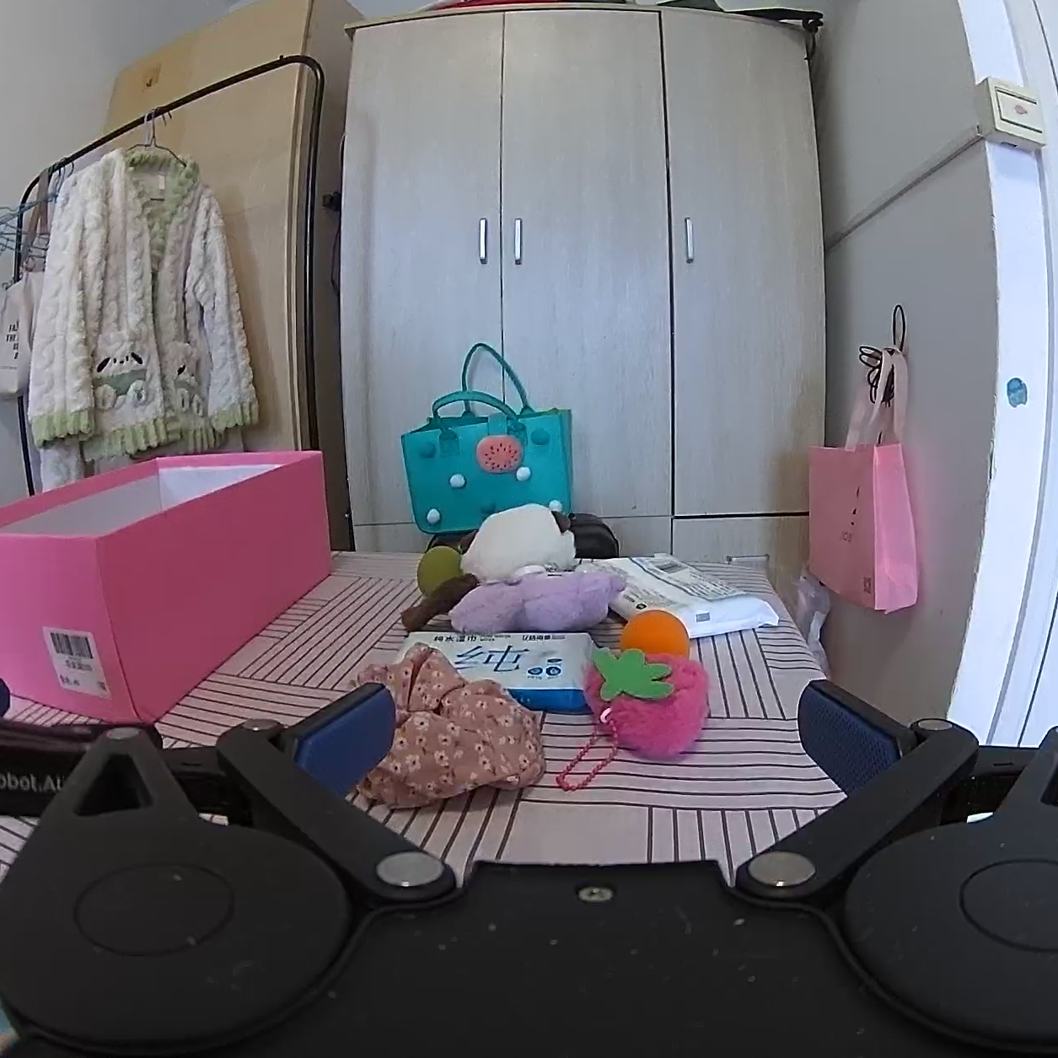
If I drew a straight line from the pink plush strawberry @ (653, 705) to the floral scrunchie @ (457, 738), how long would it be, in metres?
0.088 metres.
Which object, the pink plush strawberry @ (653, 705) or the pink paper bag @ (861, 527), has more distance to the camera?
The pink paper bag.
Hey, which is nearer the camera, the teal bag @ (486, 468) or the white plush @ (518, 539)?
The white plush.
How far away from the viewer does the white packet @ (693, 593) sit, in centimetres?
43.4 centimetres.
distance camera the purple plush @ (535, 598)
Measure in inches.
15.1 inches.
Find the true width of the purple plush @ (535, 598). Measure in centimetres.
3.7 centimetres.
